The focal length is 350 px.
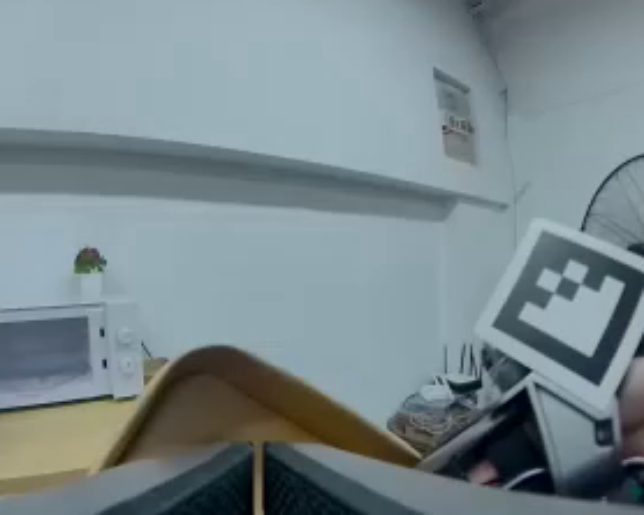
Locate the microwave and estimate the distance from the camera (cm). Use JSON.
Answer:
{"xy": [42, 356], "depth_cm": 65.9}

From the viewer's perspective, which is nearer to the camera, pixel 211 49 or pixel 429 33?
pixel 211 49

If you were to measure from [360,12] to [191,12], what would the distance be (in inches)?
38.14

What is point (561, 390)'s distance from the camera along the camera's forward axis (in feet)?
0.412

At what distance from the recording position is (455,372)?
2.181m

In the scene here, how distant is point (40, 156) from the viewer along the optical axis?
884mm

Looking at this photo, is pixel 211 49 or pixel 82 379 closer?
pixel 82 379

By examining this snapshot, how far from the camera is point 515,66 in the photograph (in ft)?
8.130

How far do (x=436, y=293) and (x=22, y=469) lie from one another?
2.094 m

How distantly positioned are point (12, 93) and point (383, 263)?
67.55 inches

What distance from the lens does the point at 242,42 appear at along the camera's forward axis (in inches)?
47.57

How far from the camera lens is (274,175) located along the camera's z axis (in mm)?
1443

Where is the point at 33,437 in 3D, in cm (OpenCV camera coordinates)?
(-56.9, 37.4, 50.9)

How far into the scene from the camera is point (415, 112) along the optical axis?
6.080 ft

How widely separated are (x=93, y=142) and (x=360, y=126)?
112.1 cm

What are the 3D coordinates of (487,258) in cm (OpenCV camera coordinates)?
(115.6, 0.6, 240.5)

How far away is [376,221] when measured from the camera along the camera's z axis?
181.0 centimetres

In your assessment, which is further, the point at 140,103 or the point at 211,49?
the point at 211,49
